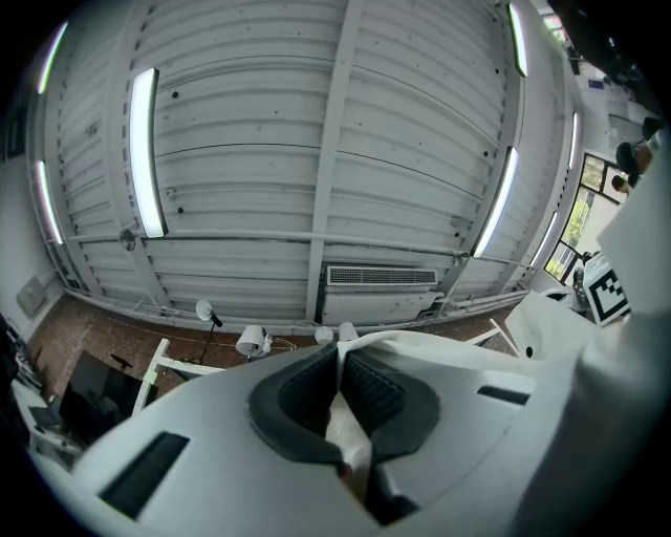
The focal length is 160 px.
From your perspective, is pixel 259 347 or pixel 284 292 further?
pixel 284 292

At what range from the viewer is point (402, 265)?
1788 millimetres

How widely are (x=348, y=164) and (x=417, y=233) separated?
999mm

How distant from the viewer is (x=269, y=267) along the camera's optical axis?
60.24 inches

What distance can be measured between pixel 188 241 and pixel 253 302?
3.202ft

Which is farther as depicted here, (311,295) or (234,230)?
(311,295)

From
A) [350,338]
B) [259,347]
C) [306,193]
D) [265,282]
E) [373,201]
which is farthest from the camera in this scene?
[265,282]

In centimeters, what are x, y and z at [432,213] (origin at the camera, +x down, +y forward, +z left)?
(-56.9, 144.3, -100.7)

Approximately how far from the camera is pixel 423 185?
126.6cm

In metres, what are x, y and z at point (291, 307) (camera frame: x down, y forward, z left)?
(0.491, 1.892, 0.534)

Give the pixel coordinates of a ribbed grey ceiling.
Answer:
(337, 157)

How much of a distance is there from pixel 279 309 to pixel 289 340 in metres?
0.435

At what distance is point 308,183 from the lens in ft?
3.754

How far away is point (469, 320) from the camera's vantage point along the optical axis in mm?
2158

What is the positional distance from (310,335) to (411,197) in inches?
69.28

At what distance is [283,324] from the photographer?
159.1cm

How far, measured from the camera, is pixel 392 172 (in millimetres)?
1178

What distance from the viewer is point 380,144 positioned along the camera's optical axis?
1.039 meters
